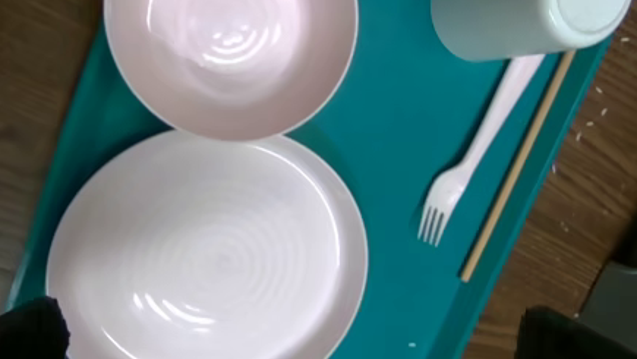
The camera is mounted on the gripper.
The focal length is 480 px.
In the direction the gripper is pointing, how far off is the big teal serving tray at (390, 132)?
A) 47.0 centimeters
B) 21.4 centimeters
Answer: B
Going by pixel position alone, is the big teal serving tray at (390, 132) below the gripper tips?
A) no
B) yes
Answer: A
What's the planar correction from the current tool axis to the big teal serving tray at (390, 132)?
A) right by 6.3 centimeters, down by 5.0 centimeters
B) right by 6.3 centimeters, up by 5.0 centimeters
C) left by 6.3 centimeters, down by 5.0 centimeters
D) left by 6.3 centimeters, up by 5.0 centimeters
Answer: A
